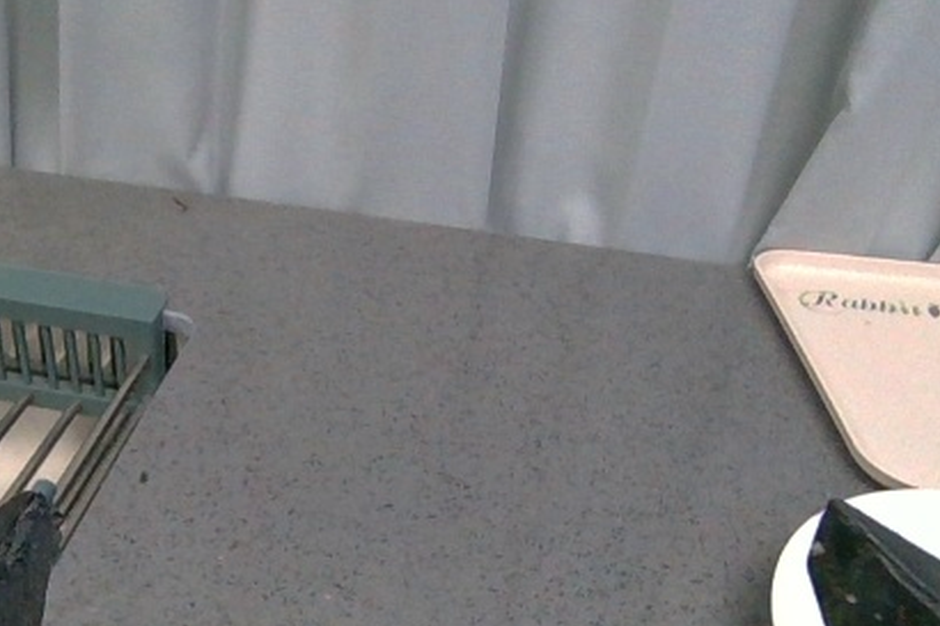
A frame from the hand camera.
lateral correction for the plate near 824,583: right
